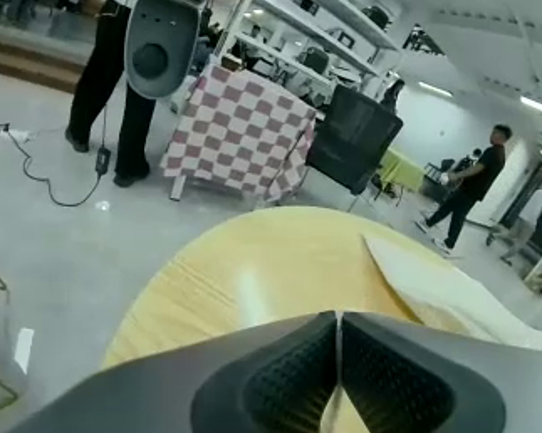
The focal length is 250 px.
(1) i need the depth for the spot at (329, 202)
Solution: approx. 2.46 m
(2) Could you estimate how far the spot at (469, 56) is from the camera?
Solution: approx. 3.12 m
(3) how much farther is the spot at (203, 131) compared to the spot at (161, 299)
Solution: approx. 1.11 m
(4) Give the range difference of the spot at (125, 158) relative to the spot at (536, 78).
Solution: approx. -0.78 m
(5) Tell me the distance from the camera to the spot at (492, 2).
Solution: approx. 1.62 m
